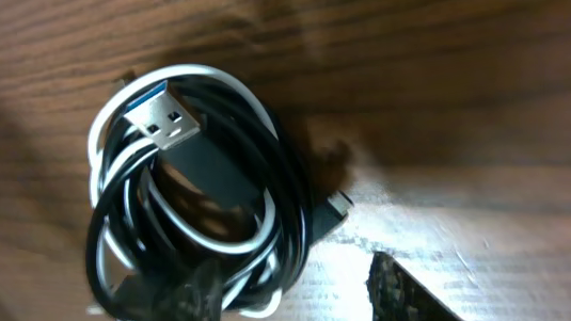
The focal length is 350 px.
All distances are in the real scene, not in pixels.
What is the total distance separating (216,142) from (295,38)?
0.149ft

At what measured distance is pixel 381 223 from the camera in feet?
0.403

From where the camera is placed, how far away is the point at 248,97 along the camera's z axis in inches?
4.43

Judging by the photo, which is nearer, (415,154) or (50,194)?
(415,154)

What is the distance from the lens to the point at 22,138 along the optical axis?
6.87 inches

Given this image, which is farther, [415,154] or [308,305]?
[308,305]

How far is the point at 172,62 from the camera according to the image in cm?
13.6

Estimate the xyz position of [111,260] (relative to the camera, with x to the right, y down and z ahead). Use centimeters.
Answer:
(-8.8, 5.1, 17.4)

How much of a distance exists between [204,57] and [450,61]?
8.5cm

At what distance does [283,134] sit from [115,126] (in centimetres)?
5.7

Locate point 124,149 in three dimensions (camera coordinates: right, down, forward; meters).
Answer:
(-0.055, -0.004, 0.119)

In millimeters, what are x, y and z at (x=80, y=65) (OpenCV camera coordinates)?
(-90, -42, 152)

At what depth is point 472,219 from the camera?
0.113 m

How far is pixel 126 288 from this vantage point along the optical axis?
12.4 cm

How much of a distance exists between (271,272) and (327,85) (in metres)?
0.067

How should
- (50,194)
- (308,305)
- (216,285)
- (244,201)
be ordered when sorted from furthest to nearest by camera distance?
1. (50,194)
2. (308,305)
3. (244,201)
4. (216,285)

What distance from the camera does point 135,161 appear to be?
0.385 ft

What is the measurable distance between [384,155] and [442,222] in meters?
0.030

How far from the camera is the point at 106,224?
0.127 metres

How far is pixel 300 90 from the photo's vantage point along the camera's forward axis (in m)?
0.122

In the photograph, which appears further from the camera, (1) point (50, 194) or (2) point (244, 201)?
(1) point (50, 194)

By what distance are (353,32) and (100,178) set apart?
0.336 feet

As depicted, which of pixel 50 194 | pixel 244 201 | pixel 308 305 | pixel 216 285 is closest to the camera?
pixel 216 285
